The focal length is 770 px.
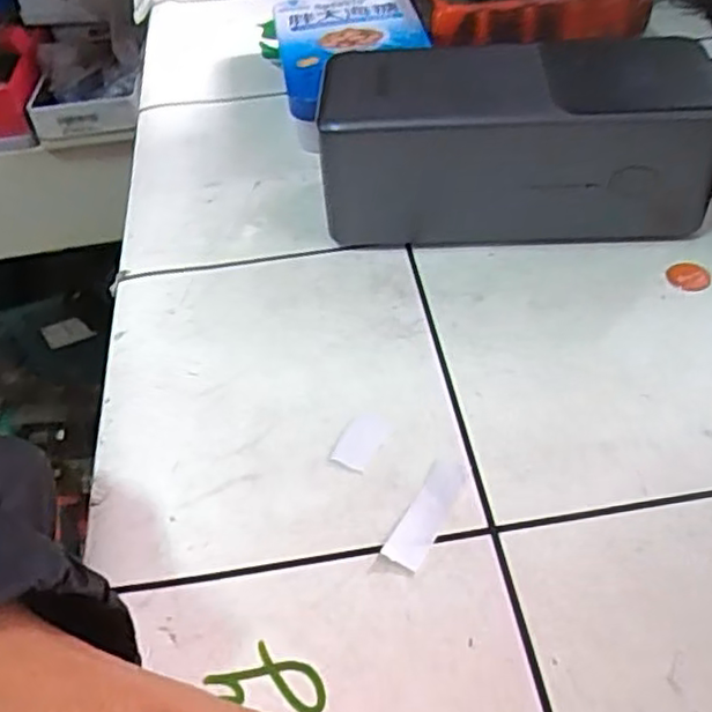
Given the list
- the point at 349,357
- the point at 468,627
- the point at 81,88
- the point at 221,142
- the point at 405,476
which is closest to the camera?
the point at 468,627

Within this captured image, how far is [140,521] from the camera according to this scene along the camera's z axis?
202 millimetres

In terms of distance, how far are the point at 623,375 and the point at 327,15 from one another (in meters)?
0.23

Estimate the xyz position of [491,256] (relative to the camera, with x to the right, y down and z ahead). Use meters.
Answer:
(0.047, -0.035, 0.266)

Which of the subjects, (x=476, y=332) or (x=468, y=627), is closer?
(x=468, y=627)

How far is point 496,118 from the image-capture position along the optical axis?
0.23 meters

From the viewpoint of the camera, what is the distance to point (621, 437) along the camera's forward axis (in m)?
0.21

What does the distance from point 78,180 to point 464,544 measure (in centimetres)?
53.4

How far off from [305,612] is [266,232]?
0.15 metres

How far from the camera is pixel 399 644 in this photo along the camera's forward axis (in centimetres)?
17.6

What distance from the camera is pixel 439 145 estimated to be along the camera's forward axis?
0.783ft

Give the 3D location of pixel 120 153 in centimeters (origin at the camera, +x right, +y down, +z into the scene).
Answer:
(-18.5, -15.9, 60.4)

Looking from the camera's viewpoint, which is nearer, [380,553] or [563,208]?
[380,553]

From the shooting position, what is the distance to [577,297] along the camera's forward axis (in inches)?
9.77

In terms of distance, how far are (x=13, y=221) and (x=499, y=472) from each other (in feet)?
1.87

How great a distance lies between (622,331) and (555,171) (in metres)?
0.06

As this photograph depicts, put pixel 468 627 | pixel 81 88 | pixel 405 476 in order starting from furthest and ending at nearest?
pixel 81 88, pixel 405 476, pixel 468 627

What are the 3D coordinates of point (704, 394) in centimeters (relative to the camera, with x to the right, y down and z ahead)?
(9.9, 1.1, 21.8)

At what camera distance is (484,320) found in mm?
244

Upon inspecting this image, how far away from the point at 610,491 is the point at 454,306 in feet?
0.26

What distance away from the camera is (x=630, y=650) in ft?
0.56

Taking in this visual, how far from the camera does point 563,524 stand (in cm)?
19.4
